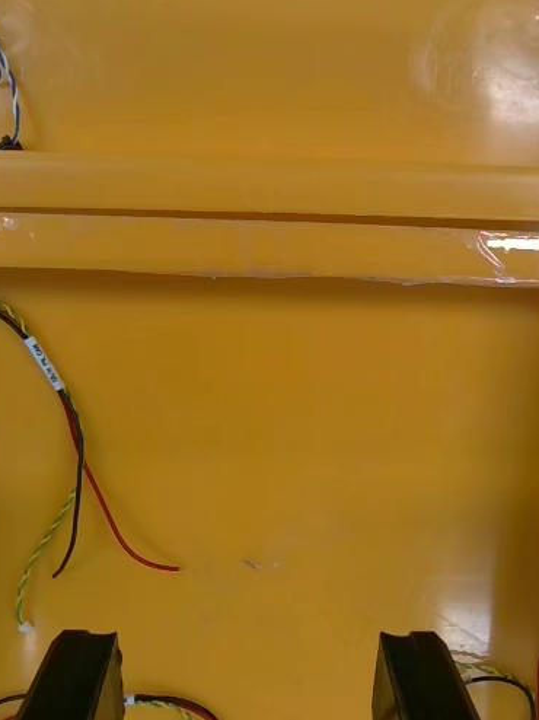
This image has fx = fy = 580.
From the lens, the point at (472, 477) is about 26 cm away.
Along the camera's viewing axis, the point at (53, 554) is 25 cm out.
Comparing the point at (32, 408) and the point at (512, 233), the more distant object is the point at (32, 408).
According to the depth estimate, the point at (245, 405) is 24 cm from the camera.
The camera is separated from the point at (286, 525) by 25 cm.
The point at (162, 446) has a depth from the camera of 24 cm.
